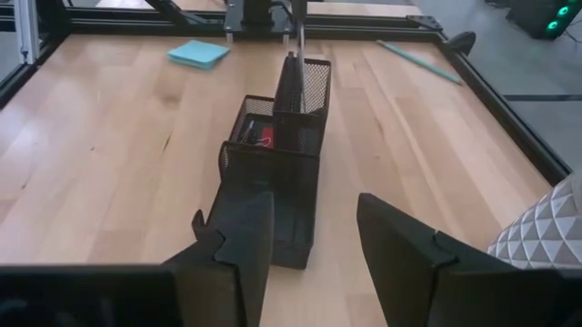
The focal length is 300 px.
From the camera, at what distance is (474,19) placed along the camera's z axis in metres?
2.780

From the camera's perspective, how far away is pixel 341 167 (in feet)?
1.184

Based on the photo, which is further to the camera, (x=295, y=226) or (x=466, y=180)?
(x=466, y=180)

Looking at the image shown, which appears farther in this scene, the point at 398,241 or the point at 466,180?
the point at 466,180

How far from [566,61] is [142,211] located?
3.202 m

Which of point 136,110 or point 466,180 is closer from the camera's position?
point 466,180

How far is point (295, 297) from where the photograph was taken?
0.257 meters

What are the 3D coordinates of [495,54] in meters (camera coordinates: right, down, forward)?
(1.640, -0.874, 2.325)

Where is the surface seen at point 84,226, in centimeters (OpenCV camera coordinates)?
(-20.3, 6.3, 28.6)

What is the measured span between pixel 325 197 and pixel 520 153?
29.0 cm

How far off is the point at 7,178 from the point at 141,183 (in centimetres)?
14.5

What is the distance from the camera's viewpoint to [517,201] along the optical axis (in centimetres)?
34.4

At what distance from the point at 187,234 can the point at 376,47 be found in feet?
1.624

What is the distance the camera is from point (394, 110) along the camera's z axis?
1.459 ft

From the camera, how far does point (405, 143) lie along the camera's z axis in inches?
15.64

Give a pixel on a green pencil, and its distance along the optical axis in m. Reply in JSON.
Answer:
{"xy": [418, 62], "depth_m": 0.544}

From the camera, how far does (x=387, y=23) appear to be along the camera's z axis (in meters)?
0.616

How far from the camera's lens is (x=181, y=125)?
39.1 cm
